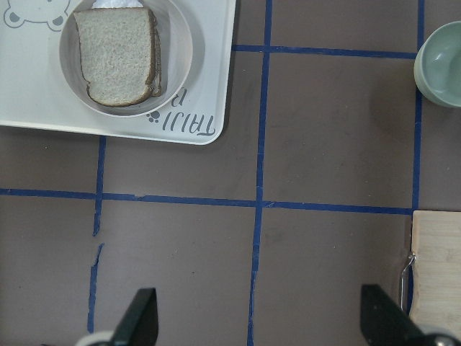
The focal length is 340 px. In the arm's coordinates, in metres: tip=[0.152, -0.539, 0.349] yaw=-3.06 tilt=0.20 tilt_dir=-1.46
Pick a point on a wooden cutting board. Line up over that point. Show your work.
Wooden cutting board: pixel (436, 241)
Going straight down, the gripper lands at: (243, 230)
Error right in the picture ≈ 0.283 m
Error up in the picture ≈ -0.022 m
Picture right, in the arm's axes = (cos(yaw), sin(yaw)) = (cos(-3.06), sin(-3.06)) = (-0.997, -0.082)
Picture up, in the arm's axes = (-sin(yaw), cos(yaw)) = (0.082, -0.997)
Move = error right * picture right + error up * picture up = 0.283 * (-0.997, -0.082) + (-0.022) * (0.082, -0.997) = (-0.284, -0.001) m
Target = tip + move = (0.152, -0.539) + (-0.284, -0.001) = (-0.132, -0.540) m
Length of the move = sqrt((-0.284)^2 + (-0.001)^2) = 0.284 m
Lined up to begin with (within 0.02 m)? 0.284 >= 0.02, so no
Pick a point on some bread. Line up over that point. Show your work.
Bread: pixel (119, 37)
Going straight down, the gripper lands at: (243, 230)
Error right in the picture ≈ -0.168 m
Error up in the picture ≈ 0.279 m
Picture right, in the arm's axes = (cos(yaw), sin(yaw)) = (cos(-3.06), sin(-3.06)) = (-0.997, -0.082)
Picture up, in the arm's axes = (-sin(yaw), cos(yaw)) = (0.082, -0.997)
Move = error right * picture right + error up * picture up = -0.168 * (-0.997, -0.082) + 0.279 * (0.082, -0.997) = (0.190, -0.264) m
Target = tip + move = (0.152, -0.539) + (0.190, -0.264) = (0.342, -0.803) m
Length of the move = sqrt(0.190^2 + (-0.264)^2) = 0.325 m
Lined up to begin with (within 0.02 m)? 0.325 >= 0.02, so no
